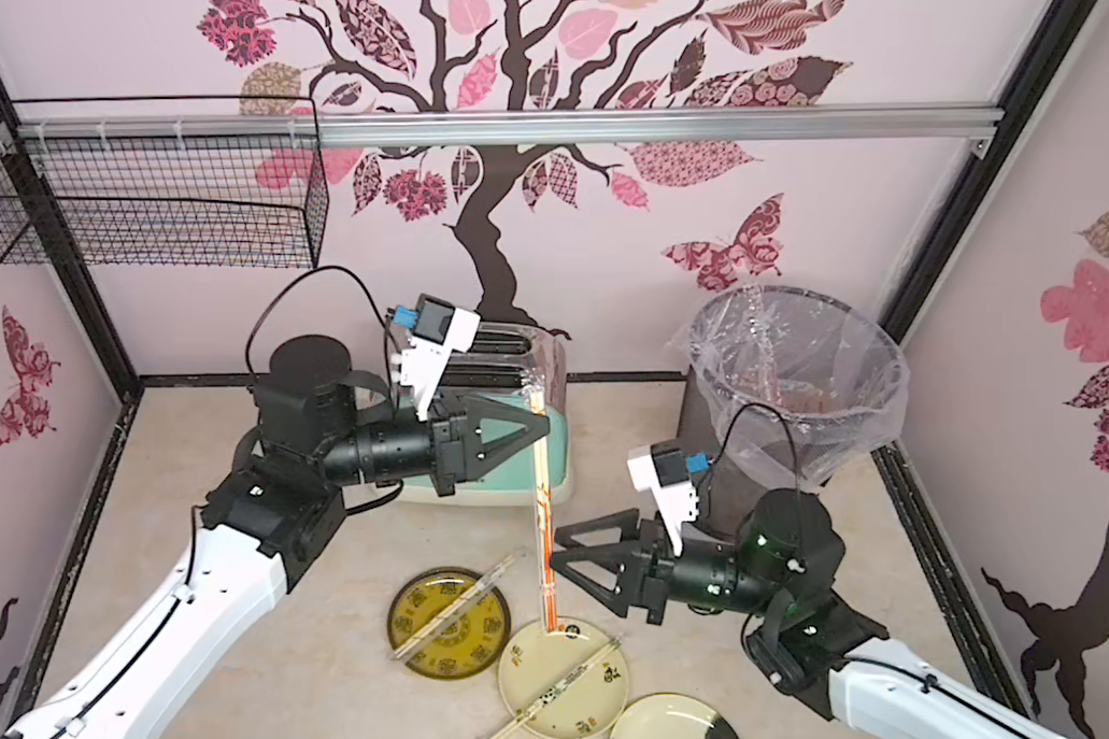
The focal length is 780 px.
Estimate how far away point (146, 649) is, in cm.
46.5
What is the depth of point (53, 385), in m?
1.06
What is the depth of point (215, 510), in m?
0.54
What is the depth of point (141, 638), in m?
0.47
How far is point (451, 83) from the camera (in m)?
0.93
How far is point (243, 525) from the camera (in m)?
0.54
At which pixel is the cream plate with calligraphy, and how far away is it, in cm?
(550, 653), 92.6 cm
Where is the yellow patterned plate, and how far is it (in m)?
(473, 638), 0.953 m
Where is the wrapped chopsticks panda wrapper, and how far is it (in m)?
(605, 651), 0.924 m
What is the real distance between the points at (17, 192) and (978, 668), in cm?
132.6
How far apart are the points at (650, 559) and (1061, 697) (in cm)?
62.4
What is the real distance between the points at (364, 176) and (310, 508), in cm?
61.3
